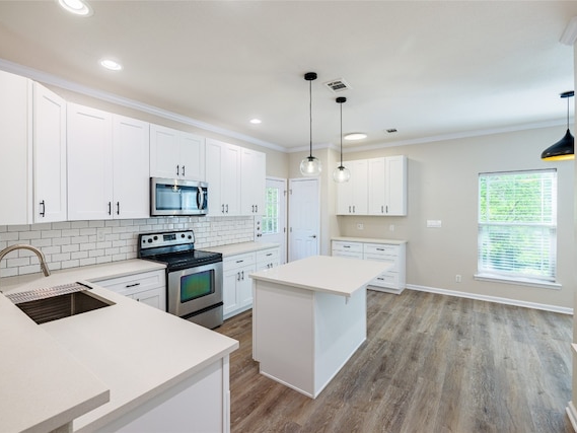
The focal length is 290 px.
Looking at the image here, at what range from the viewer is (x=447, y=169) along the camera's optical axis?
15.9ft

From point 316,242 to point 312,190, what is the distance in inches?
40.5

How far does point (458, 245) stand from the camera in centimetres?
479

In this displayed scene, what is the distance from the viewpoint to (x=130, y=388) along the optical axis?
2.90ft

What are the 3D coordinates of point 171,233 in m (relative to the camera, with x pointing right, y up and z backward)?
(-1.46, -0.22, -3.50)

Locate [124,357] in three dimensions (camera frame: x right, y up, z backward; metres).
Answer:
(-0.62, -0.53, -1.06)

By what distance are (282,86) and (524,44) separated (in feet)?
6.38

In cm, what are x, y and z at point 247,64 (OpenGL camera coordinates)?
(-35, 130, -243)

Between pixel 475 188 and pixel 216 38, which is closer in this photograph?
pixel 216 38

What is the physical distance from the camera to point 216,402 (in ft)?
3.79

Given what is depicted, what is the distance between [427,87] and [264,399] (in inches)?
128

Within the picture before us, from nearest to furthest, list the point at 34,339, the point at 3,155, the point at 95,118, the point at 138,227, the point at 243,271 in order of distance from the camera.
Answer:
the point at 34,339, the point at 3,155, the point at 95,118, the point at 138,227, the point at 243,271

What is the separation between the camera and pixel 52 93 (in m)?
2.21

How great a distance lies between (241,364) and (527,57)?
3.61 metres

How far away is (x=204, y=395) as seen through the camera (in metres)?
1.11

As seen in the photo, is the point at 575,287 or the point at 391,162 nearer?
the point at 575,287

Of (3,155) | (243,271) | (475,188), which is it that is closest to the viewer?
(3,155)

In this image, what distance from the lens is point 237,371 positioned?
8.38ft

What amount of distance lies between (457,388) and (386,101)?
2.90m

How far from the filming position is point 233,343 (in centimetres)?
121

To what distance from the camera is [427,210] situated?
198 inches

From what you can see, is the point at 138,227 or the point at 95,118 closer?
the point at 95,118

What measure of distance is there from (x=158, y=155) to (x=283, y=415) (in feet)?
9.07
